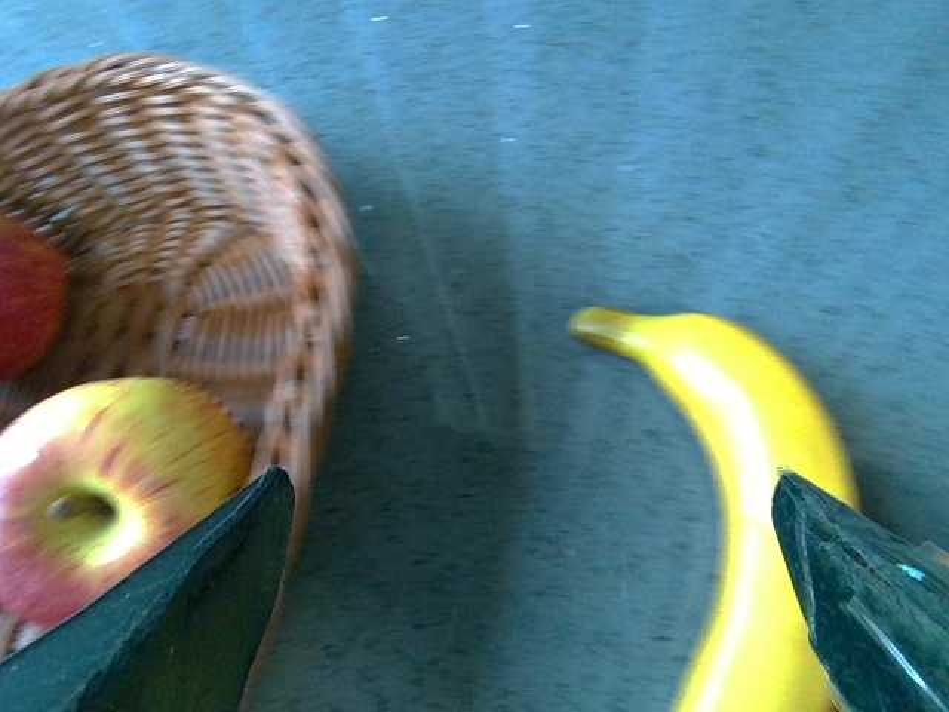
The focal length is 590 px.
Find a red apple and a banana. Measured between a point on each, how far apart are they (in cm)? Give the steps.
Red apple: at (34, 278), depth ≈ 22.7 cm
Banana: at (759, 422), depth ≈ 19.2 cm
Gap across the image ≈ 26.9 cm
Depth gap = 22.7 - 19.2 = 3.5 cm
Straight-line distance = sqrt(gap across the image^2 + depth gap^2) = sqrt(26.9^2 + 3.5^2) = 27.1 cm
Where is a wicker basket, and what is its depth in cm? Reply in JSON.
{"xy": [186, 193], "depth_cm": 28.0}
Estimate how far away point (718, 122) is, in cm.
28.6
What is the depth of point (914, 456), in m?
0.216
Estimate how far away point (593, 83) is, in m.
0.305
